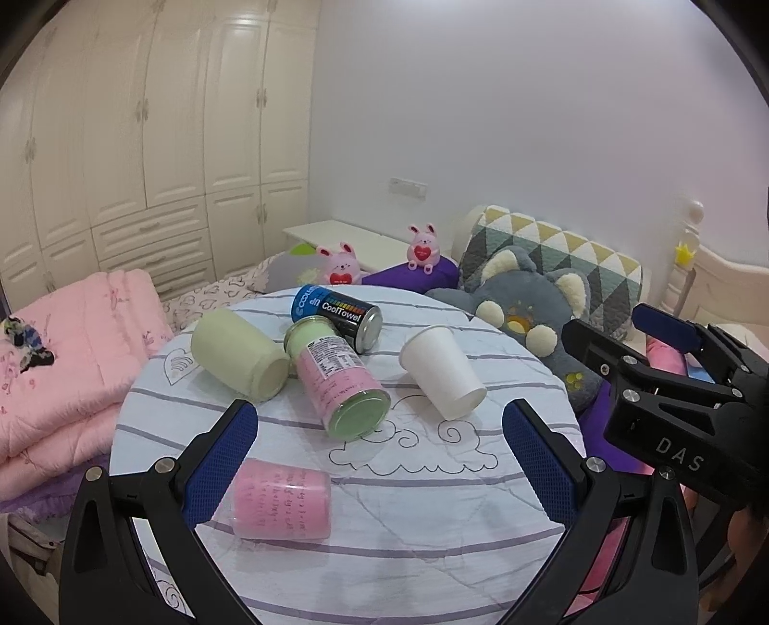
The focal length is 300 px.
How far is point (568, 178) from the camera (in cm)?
85.9
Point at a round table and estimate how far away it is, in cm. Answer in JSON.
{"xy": [433, 543], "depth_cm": 17.9}
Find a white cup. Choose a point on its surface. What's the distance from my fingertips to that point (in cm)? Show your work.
Where the fingertips would meet: pixel (377, 393), depth ≈ 13.1 cm
White cup: pixel (442, 378), depth ≈ 28.6 cm
Ahead = object depth - fingertip depth = 28.6 - 13.1 = 15.5 cm
Right of the fingertips ≈ 6.5 cm
Down from the fingertips ≈ 2.7 cm
Straight-line distance = √(ahead² + right² + down²) = √(15.5² + 6.5² + 2.7²) = 17.0 cm
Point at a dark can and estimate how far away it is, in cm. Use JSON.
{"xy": [339, 318], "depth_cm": 36.4}
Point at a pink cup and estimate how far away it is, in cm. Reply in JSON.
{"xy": [284, 500], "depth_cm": 16.2}
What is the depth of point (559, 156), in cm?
85.0
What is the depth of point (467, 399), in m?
0.277
